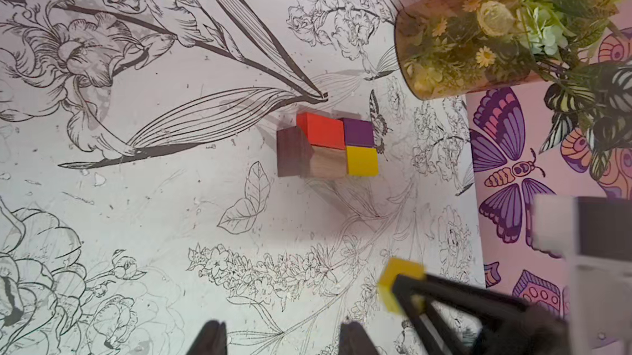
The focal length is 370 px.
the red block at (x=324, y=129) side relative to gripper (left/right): right
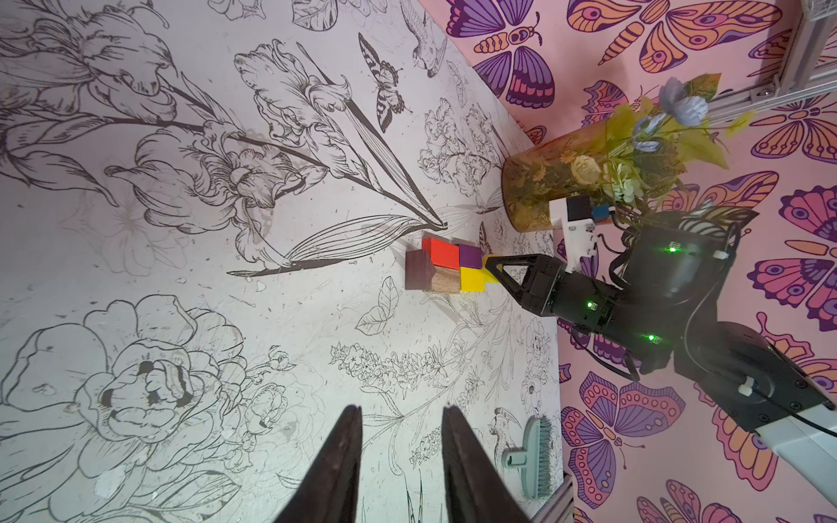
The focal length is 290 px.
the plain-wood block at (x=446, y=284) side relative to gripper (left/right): right
